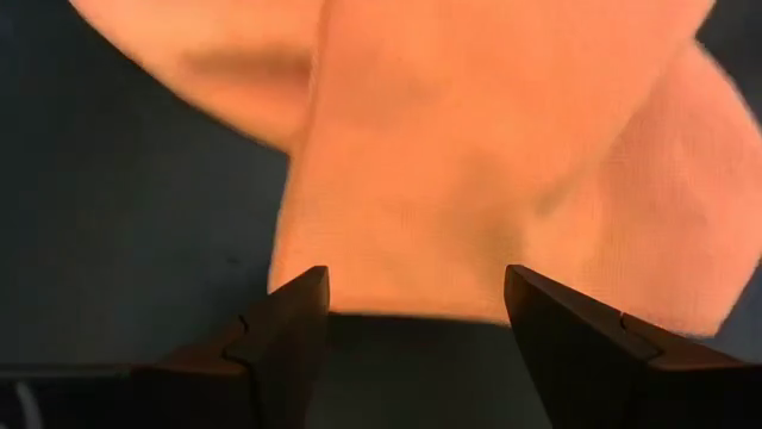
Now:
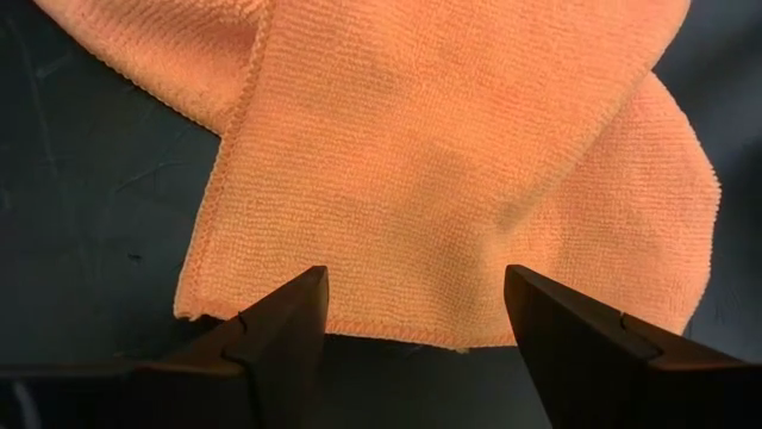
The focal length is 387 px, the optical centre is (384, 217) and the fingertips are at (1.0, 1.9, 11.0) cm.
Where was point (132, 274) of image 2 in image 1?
[230, 275]
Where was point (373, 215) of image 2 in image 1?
[422, 212]
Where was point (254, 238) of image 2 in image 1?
[323, 241]
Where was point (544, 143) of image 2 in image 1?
[574, 135]
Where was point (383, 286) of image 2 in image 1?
[435, 272]
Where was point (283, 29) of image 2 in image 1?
[334, 56]
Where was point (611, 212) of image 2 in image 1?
[654, 190]
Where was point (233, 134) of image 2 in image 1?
[301, 152]
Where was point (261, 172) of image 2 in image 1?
[325, 183]
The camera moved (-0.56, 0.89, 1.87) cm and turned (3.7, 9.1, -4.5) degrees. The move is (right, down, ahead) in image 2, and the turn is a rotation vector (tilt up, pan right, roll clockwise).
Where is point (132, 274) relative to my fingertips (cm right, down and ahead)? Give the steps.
Match in image 1: (230, 275)
Lens distortion: small
Corrected for the turn = (230, 275) rotated by (-3.7, -9.1, 4.5) degrees = (145, 291)
Parallax in y = 291 - 274 = 17 px
Pixels from centre = 291 - 217 = 74 px
Depth = (focal length · move down - pixels from centre · move ahead) / parallax = (387 · 0.89 - 74 · 1.87) / 17 = (344.43 - 138.38) / 17 = 206.05 / 17 = 12.1 cm
Right of the camera = (x - centre x) · depth / focal length = (132 - 384) · 12.1 / 387 = -7.9 cm
Down from the camera = (y - centre y) · depth / focal length = (274 - 217) · 12.1 / 387 = 1.8 cm
Offset = (right, down, depth) - fingertips = (-7.9, 1.8, 12.1) - (1.0, 1.9, 11.0) = (-8.9, -0.1, 1.1) cm
Between the fingers? no
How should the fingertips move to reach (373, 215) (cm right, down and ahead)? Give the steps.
Match in image 1: (422, 212)
Lens distortion: small
Corrected for the turn = (422, 212) rotated by (-3.7, -9.1, 4.5) degrees = (360, 238)
Parallax in y = 238 - 215 = 23 px
Pixels from centre = 238 - 217 = 21 px
Depth = (focal length · move down - pixels from centre · move ahead) / parallax = (387 · 0.89 - 21 · 1.87) / 23 = (344.43 - 39.27) / 23 = 305.16 / 23 = 13.3 cm
Right of the camera = (x - centre x) · depth / focal length = (373 - 384) · 13.3 / 387 = -0.4 cm
Down from the camera = (y - centre y) · depth / focal length = (215 - 217) · 13.3 / 387 = -0.1 cm
Offset = (right, down, depth) - fingertips = (-0.4, -0.1, 13.3) - (1.0, 1.9, 11.0) = (-1.4, -2.0, 2.3) cm
Between the fingers? no
